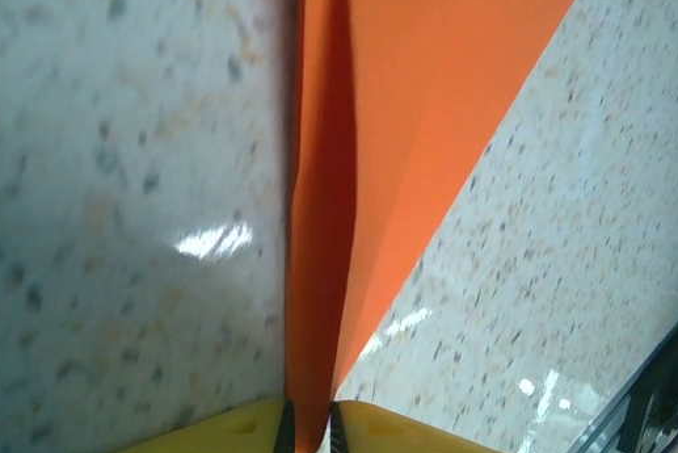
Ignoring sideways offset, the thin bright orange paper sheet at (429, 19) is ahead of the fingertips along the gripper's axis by 1.2 inches.
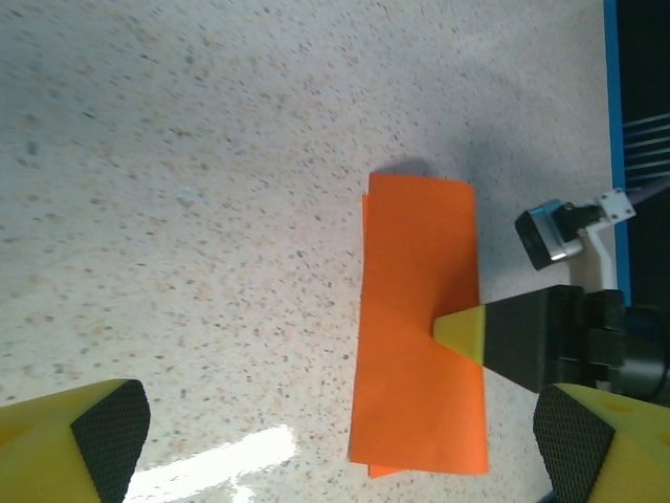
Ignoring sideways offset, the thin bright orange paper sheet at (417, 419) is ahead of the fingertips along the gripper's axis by 4.7 inches.
